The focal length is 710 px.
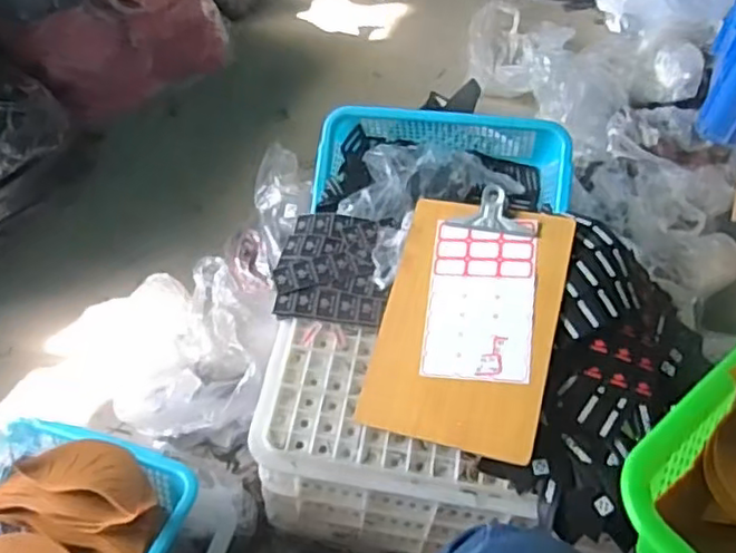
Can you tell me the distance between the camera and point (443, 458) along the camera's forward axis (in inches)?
30.31

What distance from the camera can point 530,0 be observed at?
71.27 inches

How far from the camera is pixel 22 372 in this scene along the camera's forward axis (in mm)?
1118

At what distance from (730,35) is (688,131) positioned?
0.625ft

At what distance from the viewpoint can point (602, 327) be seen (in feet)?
2.59

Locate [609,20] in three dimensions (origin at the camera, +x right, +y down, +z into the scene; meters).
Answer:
(0.587, -0.622, 1.716)

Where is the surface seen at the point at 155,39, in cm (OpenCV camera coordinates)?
(-41.8, -46.6, 138.9)

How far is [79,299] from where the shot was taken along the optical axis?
1.21 metres

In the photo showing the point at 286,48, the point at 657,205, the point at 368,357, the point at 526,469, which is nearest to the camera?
the point at 526,469

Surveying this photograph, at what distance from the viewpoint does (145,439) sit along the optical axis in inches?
40.89

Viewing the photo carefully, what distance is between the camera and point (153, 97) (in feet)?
4.73

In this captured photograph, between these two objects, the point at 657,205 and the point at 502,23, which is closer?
the point at 657,205

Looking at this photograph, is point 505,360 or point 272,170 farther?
point 272,170

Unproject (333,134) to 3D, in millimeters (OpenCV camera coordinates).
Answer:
(-54, -227, 1128)

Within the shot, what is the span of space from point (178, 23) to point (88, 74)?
0.671 feet

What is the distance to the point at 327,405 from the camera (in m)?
0.81

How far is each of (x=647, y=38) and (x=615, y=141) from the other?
0.41 metres

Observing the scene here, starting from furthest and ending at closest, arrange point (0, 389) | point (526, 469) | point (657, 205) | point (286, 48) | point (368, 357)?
point (286, 48) > point (657, 205) > point (0, 389) > point (368, 357) > point (526, 469)

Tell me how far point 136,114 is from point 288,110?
305mm

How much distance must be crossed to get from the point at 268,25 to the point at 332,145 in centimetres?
67.8

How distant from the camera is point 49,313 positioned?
1.20 m

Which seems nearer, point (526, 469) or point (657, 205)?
point (526, 469)

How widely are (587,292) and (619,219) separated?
17.53 inches
